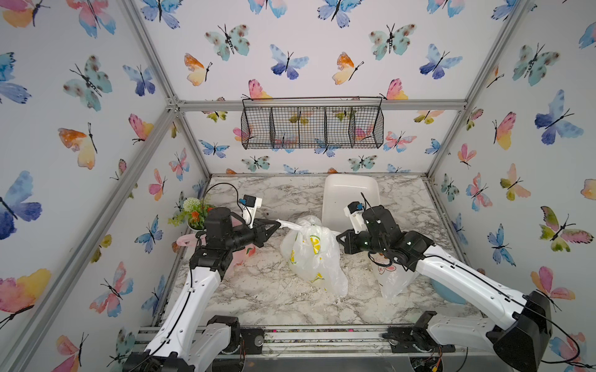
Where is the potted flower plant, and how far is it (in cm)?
(194, 214), 83.8 cm
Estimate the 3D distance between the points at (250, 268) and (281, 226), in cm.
29.1
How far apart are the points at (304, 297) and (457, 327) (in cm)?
47.1
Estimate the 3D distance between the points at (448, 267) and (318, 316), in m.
0.488
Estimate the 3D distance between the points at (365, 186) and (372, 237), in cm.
55.1
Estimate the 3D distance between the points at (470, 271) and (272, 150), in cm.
93.4
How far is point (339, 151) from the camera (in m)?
1.165
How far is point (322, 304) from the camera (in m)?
0.834
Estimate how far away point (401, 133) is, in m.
1.087
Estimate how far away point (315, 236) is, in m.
0.725
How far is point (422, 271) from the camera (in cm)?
52.2
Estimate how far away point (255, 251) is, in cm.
95.2
